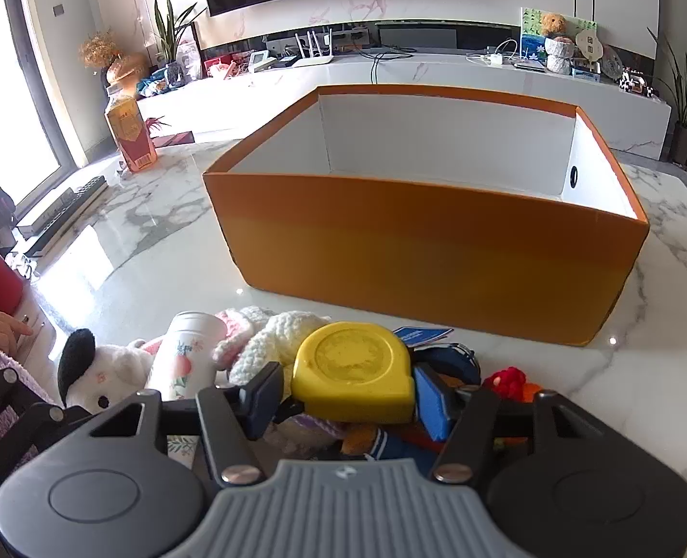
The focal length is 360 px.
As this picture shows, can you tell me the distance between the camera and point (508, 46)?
4.631 feet

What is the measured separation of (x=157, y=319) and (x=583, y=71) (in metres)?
1.864

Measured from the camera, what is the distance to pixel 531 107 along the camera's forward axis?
1.014ft

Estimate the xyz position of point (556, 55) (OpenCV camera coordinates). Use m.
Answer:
(0.972, -1.032, 1.207)

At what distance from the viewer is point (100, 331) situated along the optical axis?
0.972 feet

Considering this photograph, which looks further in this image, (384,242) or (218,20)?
(218,20)

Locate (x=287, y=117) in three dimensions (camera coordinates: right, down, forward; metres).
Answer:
(-0.056, -0.162, 0.335)

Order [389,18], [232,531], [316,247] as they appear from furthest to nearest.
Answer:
1. [389,18]
2. [316,247]
3. [232,531]

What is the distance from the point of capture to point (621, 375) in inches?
8.12

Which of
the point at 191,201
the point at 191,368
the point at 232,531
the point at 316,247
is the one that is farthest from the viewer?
the point at 191,201

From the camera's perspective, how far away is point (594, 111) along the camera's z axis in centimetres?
124.3

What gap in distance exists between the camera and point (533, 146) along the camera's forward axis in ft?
1.096

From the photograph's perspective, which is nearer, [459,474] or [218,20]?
[459,474]

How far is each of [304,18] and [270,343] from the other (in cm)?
201.3

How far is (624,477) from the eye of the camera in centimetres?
4.5

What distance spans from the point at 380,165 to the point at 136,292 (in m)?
0.316

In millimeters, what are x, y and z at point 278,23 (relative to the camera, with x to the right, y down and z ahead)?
(-371, -1427, 1626)

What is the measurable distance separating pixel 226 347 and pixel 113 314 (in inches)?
8.18

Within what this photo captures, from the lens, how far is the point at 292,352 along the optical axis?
7.07 inches

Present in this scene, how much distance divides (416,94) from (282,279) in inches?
9.56

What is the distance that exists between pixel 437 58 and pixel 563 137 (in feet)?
4.781

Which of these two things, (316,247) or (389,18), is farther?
(389,18)

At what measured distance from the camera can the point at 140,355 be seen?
0.648ft
